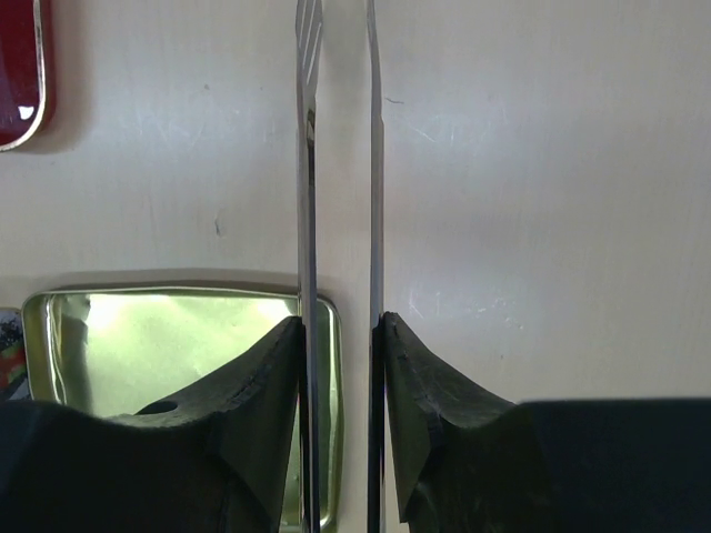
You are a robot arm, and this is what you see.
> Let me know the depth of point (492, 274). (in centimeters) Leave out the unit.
25
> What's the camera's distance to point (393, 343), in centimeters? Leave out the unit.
11
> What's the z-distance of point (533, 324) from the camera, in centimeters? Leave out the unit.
26
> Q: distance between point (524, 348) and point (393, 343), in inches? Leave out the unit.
7
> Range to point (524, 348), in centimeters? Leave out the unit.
27
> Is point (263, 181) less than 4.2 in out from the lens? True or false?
False
